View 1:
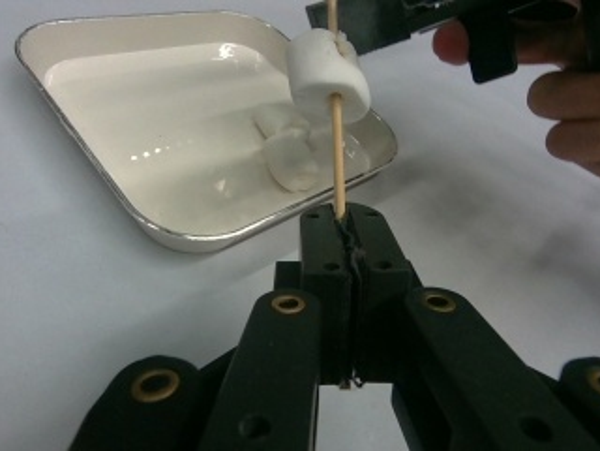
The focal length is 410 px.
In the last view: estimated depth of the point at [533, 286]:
213 mm.
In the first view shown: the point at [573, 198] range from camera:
285 mm.
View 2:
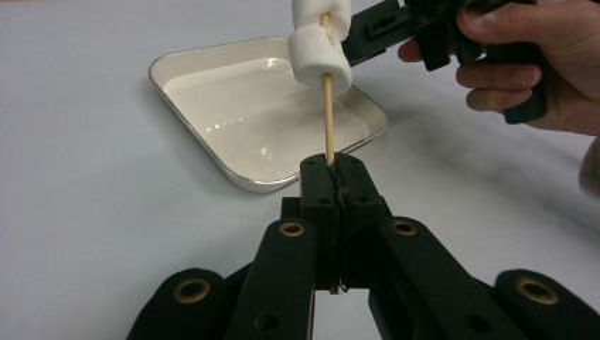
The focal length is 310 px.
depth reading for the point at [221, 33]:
325 mm.
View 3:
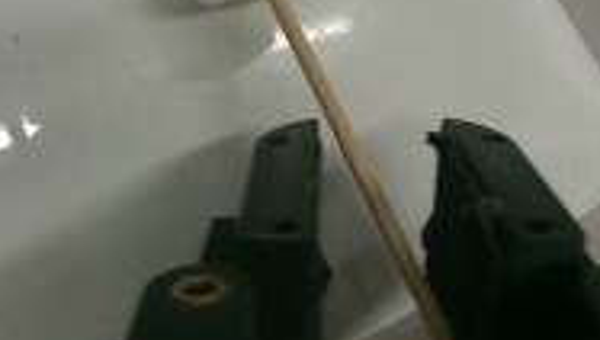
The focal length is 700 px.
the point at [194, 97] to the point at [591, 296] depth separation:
51 mm.
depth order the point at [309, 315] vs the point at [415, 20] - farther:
The point at [415, 20].
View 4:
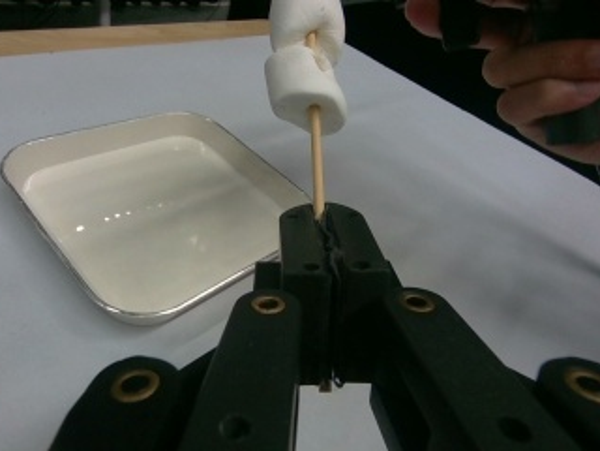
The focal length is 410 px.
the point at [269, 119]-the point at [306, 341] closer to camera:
The point at [306, 341].
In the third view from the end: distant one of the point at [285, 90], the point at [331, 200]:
The point at [285, 90].
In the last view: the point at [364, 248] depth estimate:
86 mm.
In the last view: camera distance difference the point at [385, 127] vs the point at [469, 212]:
80 mm.
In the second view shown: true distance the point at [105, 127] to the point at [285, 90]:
146 mm.
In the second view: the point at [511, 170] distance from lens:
281 mm.
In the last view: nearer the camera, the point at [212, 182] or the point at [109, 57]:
The point at [212, 182].
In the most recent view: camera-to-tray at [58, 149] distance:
252 mm.
